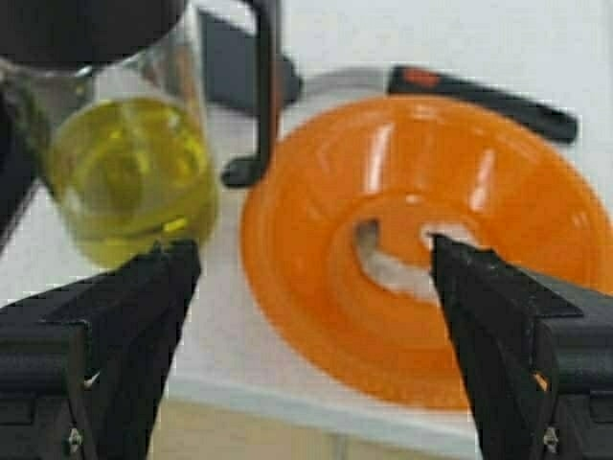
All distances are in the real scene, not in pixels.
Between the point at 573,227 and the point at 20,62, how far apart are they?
0.823ft

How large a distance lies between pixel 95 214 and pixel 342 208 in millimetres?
126

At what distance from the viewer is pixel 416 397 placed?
0.239 meters

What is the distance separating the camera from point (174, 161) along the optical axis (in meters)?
0.259

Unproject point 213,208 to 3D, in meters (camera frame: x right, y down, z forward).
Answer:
(-0.061, -0.003, 0.306)

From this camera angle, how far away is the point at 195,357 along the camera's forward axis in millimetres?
274

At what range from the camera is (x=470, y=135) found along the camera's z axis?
336 mm

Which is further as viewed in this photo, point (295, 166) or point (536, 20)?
point (536, 20)

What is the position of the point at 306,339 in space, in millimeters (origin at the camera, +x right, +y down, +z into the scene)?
(-12, 50, 247)

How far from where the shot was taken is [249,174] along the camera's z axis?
10.90 inches

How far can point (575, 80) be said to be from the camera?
40.7 cm

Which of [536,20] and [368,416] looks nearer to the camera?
[368,416]

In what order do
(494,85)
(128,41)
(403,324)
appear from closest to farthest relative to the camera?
(128,41) → (403,324) → (494,85)

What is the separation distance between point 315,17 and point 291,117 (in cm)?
10.0

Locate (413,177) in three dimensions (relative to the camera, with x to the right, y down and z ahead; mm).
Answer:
(42, -20, 340)

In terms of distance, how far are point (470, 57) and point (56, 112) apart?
0.281 m

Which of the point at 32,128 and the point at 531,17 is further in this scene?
the point at 531,17

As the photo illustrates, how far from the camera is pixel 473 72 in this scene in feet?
1.333

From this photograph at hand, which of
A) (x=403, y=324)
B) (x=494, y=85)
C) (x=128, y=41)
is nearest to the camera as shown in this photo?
(x=128, y=41)

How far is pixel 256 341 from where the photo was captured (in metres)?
0.281

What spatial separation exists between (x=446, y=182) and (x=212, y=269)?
13.4 cm

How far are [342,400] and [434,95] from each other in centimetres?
18.4

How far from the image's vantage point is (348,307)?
0.968ft
